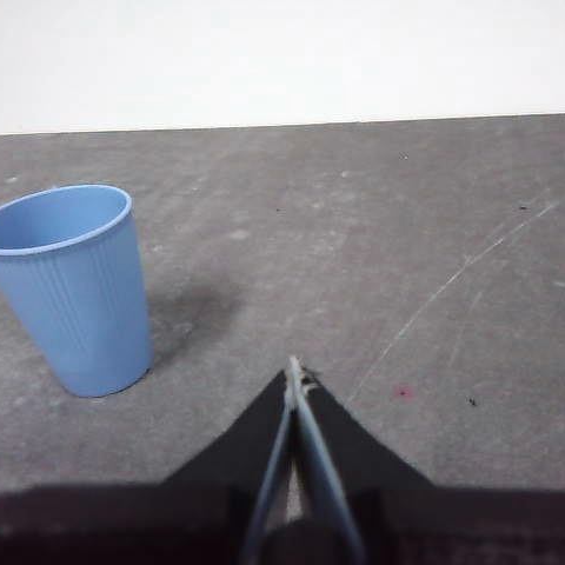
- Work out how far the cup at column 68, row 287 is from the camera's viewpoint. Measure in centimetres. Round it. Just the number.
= 27
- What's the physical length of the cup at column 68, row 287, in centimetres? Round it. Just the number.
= 12
